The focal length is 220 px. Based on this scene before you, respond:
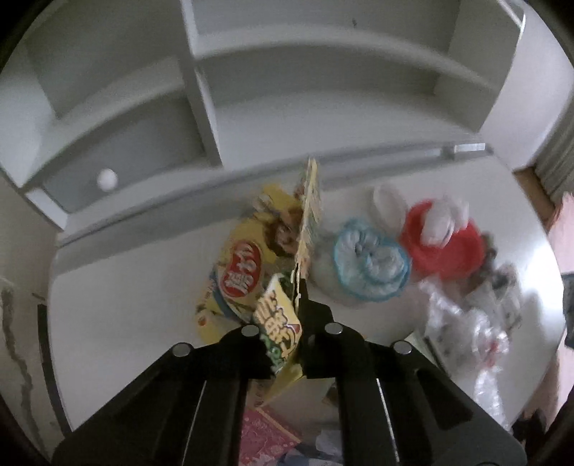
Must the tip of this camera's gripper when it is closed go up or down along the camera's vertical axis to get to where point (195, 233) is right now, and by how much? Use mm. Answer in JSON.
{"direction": "up", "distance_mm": 34}

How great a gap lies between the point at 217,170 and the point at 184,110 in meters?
0.08

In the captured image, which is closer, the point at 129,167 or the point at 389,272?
the point at 389,272

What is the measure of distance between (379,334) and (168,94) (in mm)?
267

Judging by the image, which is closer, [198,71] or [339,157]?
[198,71]

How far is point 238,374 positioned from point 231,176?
0.659 ft

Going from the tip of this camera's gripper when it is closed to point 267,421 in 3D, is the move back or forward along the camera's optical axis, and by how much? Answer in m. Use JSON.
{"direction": "back", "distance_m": 0.024}

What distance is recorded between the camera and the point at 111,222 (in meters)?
0.20

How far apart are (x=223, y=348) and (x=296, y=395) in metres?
0.10

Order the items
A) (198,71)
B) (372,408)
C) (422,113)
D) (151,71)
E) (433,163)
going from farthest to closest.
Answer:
(422,113) → (433,163) → (151,71) → (198,71) → (372,408)

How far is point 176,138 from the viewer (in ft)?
0.64

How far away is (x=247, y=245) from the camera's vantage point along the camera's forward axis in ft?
0.45

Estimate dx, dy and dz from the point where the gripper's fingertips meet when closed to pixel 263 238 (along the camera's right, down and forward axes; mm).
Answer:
(-15, -32, 8)

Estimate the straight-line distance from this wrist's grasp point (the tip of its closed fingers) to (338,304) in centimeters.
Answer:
5.7

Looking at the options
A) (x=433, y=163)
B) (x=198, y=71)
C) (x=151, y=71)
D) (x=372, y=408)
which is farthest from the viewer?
(x=433, y=163)

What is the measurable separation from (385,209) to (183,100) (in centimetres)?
22.2

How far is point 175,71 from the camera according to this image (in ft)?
0.54

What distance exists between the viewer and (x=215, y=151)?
0.21 meters

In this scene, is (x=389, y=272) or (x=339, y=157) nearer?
(x=389, y=272)

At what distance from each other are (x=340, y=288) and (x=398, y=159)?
19.2 centimetres

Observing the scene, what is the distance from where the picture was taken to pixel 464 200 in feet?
0.71

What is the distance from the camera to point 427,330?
149 millimetres

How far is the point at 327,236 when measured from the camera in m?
0.18

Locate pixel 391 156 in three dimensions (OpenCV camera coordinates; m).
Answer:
(0.132, -0.098, 0.247)

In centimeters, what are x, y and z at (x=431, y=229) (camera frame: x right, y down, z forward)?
(12.5, -0.3, 16.3)

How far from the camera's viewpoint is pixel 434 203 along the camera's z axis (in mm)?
176

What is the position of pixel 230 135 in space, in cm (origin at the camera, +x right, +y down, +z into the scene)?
(-7.6, -12.8, 26.1)
